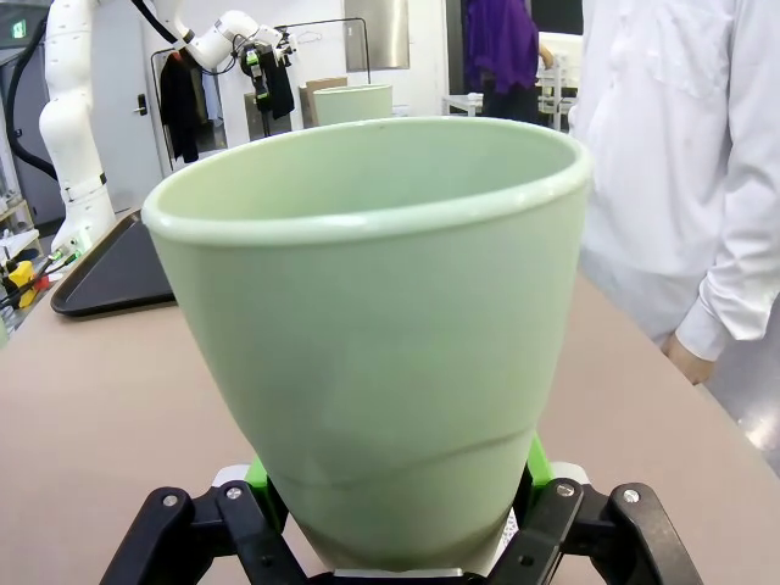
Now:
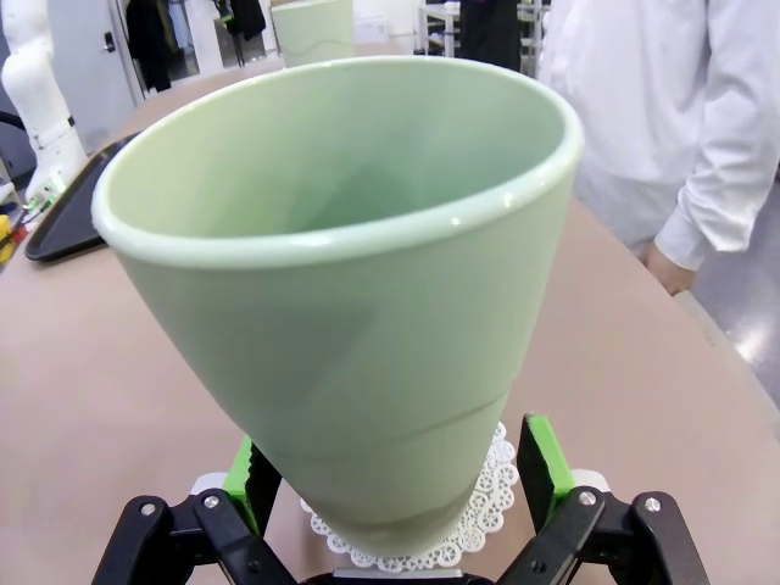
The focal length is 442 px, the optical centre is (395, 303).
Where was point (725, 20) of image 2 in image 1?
[746, 109]
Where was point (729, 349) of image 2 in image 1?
[740, 435]
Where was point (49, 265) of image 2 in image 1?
[75, 320]
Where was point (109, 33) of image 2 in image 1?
[142, 95]
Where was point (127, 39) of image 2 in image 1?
[159, 105]
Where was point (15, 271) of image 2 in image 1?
[37, 320]
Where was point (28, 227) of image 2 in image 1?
[52, 277]
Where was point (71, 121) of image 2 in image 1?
[103, 178]
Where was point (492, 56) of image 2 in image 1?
hidden
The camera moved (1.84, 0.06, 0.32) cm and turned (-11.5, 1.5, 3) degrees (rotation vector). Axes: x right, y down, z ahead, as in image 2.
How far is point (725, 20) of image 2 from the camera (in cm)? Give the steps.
Match in image 1: (746, 109)
Lens distortion: too large to triangulate
Estimated depth ≈ 30.7 cm
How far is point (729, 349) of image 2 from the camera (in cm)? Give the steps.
Match in image 1: (740, 435)
Lens distortion: too large to triangulate
Estimated depth ≈ 128.0 cm
